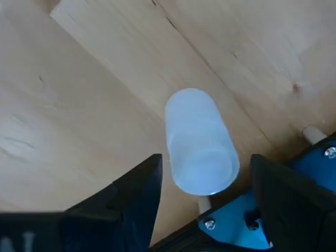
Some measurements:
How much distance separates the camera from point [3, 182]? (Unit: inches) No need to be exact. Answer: 7in
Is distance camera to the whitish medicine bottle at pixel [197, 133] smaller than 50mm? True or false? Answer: false
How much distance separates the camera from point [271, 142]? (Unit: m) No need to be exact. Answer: 0.17m
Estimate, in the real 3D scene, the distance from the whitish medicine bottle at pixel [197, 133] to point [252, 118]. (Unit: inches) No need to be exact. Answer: 3in
